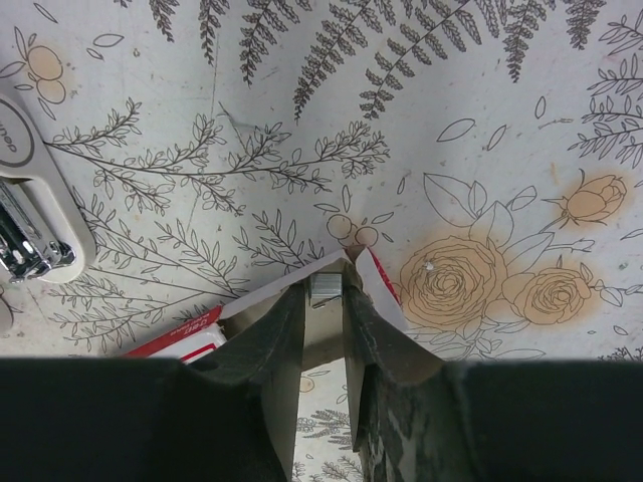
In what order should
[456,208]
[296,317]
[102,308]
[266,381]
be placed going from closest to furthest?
[266,381], [296,317], [456,208], [102,308]

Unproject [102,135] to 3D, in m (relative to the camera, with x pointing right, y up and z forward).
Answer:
(-0.073, 0.036, 0.128)

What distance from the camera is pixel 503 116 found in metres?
0.123

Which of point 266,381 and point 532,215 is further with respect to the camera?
point 532,215

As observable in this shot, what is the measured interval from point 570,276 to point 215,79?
14.3 cm

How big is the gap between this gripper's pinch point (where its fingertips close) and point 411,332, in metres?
0.041

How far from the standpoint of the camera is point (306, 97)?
12.2 centimetres

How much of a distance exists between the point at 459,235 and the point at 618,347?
0.293 ft

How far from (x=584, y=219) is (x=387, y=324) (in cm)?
8.8

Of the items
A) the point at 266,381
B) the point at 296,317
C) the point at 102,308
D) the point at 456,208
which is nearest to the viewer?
the point at 266,381

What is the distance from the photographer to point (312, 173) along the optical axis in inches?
5.21

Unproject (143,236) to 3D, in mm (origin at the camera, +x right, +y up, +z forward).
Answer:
(-67, 3, 144)

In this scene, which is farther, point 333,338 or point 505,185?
point 333,338

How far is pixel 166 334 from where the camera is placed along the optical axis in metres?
0.157

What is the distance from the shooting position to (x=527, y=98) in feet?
0.395

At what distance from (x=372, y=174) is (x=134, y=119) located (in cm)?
7.9

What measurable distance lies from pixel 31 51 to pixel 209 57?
54 millimetres

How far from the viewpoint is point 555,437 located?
0.030 m

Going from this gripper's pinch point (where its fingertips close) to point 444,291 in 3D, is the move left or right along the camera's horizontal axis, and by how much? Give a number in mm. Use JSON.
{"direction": "right", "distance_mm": 47}

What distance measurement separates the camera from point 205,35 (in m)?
0.115

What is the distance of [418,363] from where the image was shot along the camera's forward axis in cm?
7.6

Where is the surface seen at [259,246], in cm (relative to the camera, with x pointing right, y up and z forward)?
(-2.4, 0.0, 14.5)

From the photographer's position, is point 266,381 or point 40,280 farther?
point 40,280

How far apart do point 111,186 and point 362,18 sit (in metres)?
0.099

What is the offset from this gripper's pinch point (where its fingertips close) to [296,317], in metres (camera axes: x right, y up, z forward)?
(-0.008, -0.003, -0.034)

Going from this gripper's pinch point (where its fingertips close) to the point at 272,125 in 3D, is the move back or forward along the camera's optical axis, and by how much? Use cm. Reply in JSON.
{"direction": "back", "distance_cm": 2.4}

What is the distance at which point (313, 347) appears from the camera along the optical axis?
164 millimetres
